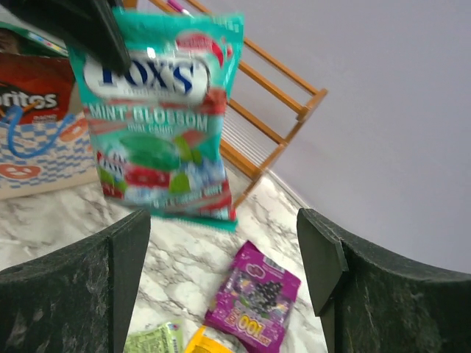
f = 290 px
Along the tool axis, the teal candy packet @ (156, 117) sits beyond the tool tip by 8.6 centimeters.
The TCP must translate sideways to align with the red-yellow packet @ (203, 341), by 4.7 centimeters to the left.
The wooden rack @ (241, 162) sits 39.9 centimeters from the gripper's fingertips.
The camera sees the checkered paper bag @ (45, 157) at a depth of 37.8 centimeters.
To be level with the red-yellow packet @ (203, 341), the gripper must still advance 1.2 centimeters.
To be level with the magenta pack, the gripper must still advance 6.5 centimeters.
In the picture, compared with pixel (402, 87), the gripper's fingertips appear lower.
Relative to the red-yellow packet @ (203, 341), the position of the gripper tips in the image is higher.
